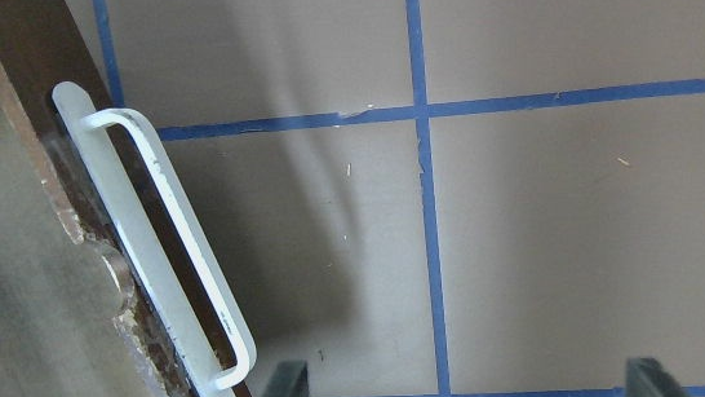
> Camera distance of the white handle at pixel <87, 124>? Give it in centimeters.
31 centimeters
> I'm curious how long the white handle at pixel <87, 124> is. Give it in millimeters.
163 millimeters
